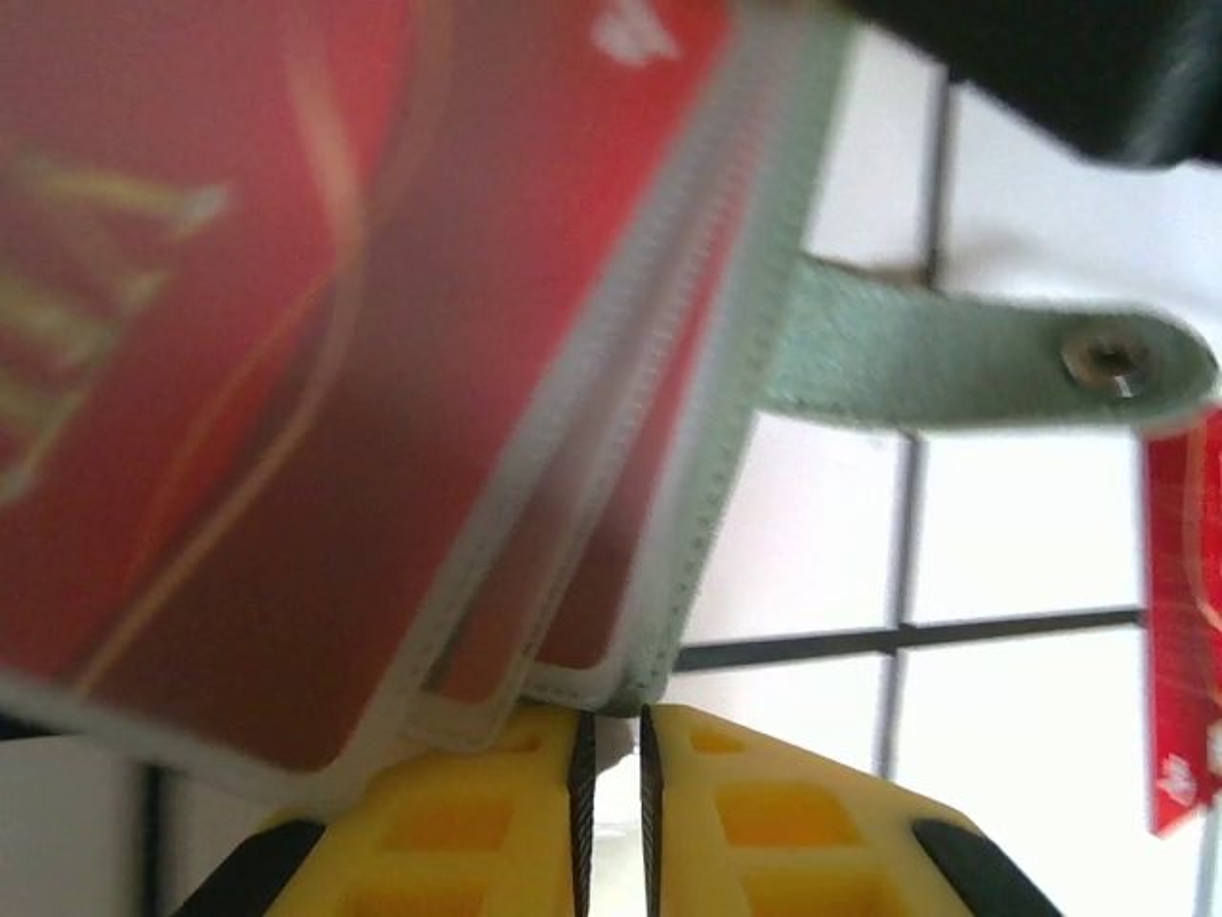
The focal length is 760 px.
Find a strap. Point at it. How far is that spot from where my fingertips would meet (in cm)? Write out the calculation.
Where the fingertips would meet: at (618, 738), depth: about 9.4 cm
Strap: at (955, 360), depth: about 11.1 cm
Forward = object depth - fingertip depth = 11.1 - 9.4 = 1.7 cm
Right of the fingertips: about 5.0 cm
Down from the fingertips: about -4.9 cm
Distance = sqrt(forward^2 + right^2 + down^2) = sqrt(1.7^2 + 5.0^2 + (-4.9)^2) = 7.2 cm
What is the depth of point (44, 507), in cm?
6.8
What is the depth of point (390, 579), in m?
0.08
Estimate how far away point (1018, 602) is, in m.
0.13
